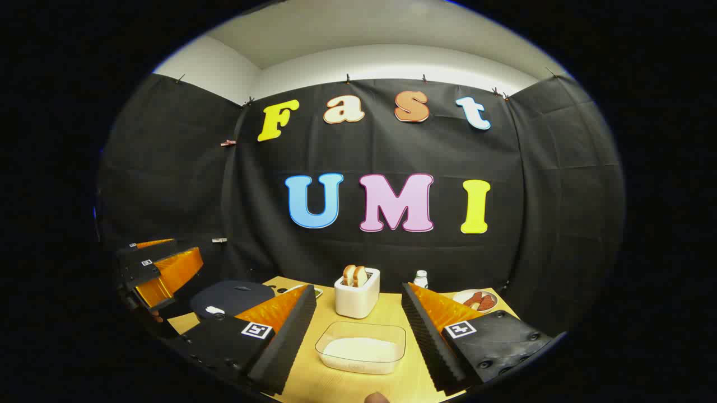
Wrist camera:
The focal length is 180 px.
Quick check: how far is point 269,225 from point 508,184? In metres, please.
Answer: About 1.378 m
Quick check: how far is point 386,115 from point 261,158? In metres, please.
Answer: About 0.800 m
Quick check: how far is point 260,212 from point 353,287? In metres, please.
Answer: About 0.653 m
